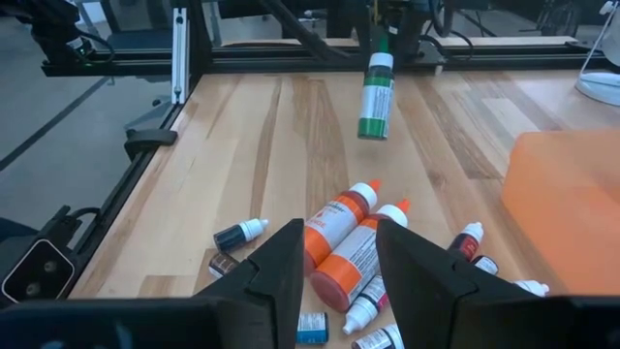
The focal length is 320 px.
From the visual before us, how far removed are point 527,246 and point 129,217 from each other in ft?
1.22

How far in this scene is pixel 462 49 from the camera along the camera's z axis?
0.59m

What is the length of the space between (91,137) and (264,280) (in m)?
2.23

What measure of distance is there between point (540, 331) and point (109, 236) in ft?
1.09

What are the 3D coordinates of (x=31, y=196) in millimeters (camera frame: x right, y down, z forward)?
(-1328, 98, 1484)

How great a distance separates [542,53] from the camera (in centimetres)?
57.7

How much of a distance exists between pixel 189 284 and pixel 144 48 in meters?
0.53

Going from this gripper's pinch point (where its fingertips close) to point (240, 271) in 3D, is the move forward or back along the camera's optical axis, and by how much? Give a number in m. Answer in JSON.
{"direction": "back", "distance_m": 0.041}

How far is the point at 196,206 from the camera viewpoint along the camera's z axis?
12.49 inches

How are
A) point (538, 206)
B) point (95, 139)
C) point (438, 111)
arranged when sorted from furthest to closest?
point (95, 139)
point (438, 111)
point (538, 206)

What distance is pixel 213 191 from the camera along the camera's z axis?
0.33 m

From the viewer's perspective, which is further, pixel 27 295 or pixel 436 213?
pixel 436 213

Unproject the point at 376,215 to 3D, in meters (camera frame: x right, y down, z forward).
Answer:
(0.055, 0.033, 0.264)

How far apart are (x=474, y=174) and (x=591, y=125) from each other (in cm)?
22.1

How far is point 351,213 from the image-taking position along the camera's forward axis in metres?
0.27

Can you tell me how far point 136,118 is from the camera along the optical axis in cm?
202.5

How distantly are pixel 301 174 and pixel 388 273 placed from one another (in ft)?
0.86

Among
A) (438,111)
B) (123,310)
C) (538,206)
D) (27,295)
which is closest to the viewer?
(123,310)

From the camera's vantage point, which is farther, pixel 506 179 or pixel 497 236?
pixel 506 179

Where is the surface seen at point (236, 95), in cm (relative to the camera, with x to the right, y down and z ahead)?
(-11.7, -12.8, 50.1)

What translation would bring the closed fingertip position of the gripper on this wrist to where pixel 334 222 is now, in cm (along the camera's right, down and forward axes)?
(0.9, 1.9, 14.6)

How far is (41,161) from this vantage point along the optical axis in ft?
5.53

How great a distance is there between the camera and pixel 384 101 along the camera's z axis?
0.33 metres

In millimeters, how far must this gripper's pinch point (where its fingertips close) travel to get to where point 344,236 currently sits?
150

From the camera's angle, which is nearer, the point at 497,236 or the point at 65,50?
the point at 497,236

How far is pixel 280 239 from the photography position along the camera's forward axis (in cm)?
8.7

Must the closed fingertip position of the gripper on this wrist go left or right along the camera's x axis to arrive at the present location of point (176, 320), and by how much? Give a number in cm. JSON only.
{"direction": "left", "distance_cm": 2.6}
